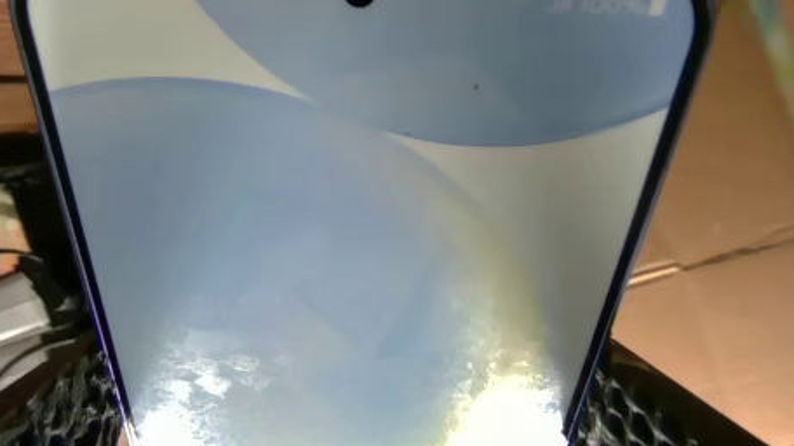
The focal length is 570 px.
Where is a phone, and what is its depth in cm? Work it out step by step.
Pixel: (361, 114)
Edges: (61, 198), (651, 204)
Size in pixels = sqrt((651 - 61)^2 + (204 - 198)^2) = 590 px
True size ≈ 7.5 cm
Depth = focal length * true size / size in pixels = 570 * 7.5 / 590 = 7.2 cm
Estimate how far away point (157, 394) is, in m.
0.089
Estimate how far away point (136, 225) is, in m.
0.074
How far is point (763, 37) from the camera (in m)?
0.853
